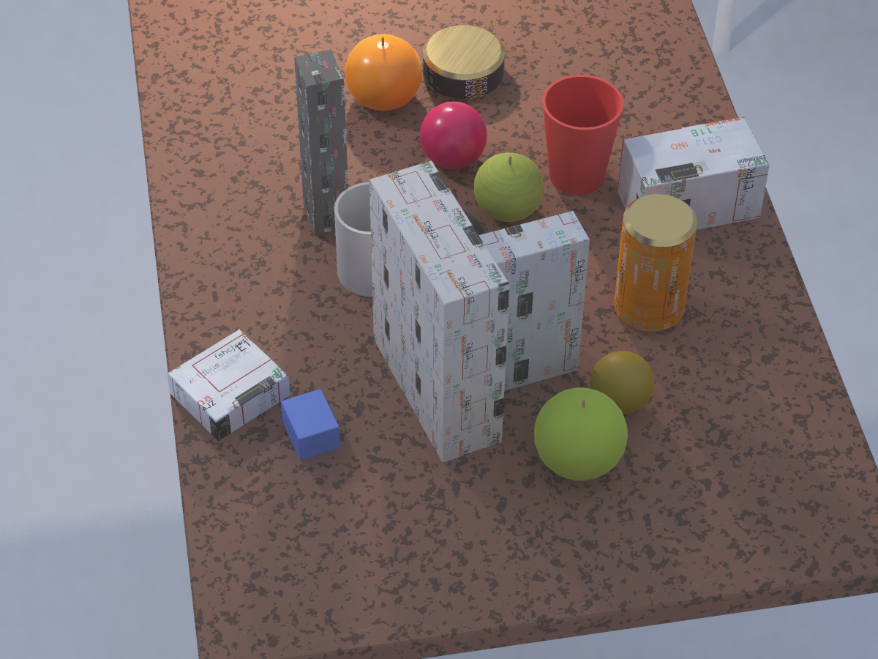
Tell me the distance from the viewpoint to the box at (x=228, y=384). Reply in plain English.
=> The camera is separated from the box at (x=228, y=384) by 1.76 m.
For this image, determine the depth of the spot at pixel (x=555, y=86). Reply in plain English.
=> Relative to the camera, the spot at pixel (x=555, y=86) sits at a depth of 1.93 m.
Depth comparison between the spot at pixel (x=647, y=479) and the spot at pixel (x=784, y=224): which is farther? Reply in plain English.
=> Comparing the spot at pixel (x=784, y=224) and the spot at pixel (x=647, y=479), the more distant object is the spot at pixel (x=784, y=224).
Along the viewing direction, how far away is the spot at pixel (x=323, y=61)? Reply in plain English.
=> Measured from the camera, the spot at pixel (x=323, y=61) is 1.80 m away.
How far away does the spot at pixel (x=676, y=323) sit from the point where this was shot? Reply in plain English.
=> The distance between the lens and the spot at pixel (x=676, y=323) is 1.85 m.
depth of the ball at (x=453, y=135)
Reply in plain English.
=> The ball at (x=453, y=135) lies at roughly 1.94 m from the camera.
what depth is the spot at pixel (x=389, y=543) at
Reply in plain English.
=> The distance from the camera to the spot at pixel (x=389, y=543) is 1.69 m.
